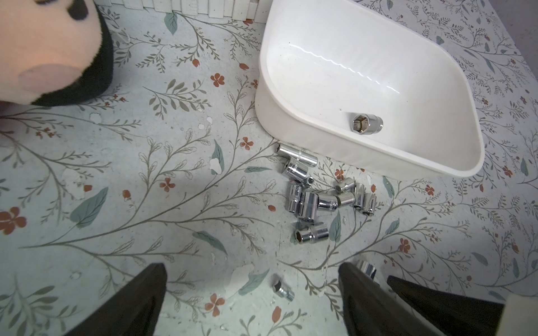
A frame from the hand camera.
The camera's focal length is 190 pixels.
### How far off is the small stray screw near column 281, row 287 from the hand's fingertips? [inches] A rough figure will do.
3

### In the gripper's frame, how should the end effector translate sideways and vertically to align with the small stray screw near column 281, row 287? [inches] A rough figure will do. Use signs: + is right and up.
(1, -3)

